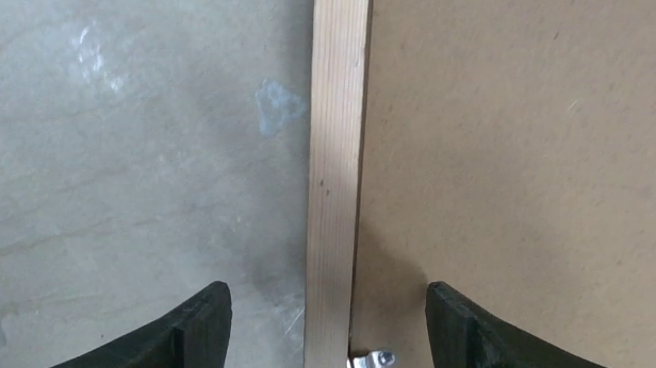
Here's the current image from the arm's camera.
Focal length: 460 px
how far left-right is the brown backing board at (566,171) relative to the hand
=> Right 76 millimetres.
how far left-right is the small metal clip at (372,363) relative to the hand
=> Right 16 millimetres.
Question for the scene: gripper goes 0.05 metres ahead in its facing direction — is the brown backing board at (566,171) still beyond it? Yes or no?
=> No.
